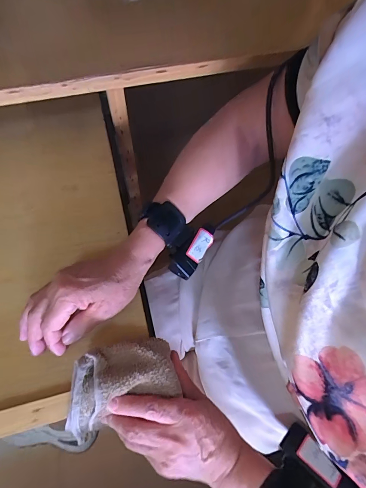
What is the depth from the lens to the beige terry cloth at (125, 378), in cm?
28.2
